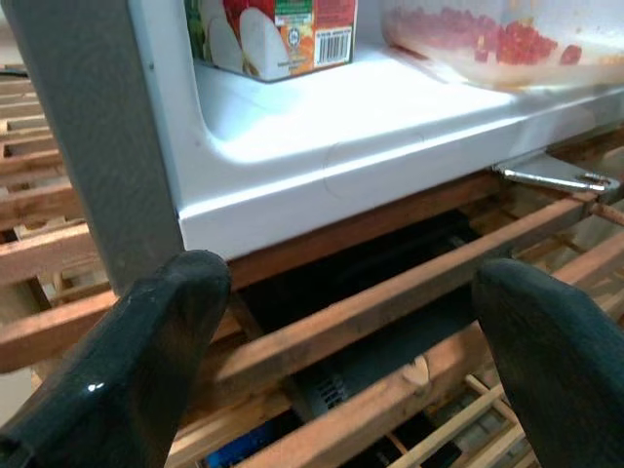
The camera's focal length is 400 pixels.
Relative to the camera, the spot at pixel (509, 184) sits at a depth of 0.197 meters.
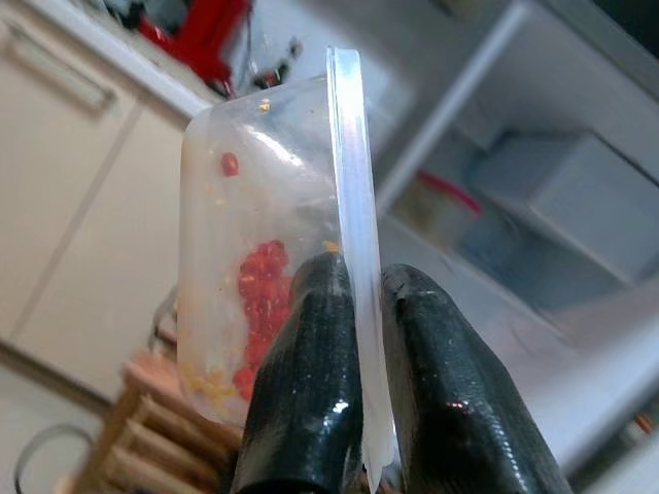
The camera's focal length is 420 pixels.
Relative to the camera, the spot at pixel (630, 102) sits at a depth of 0.408 meters.
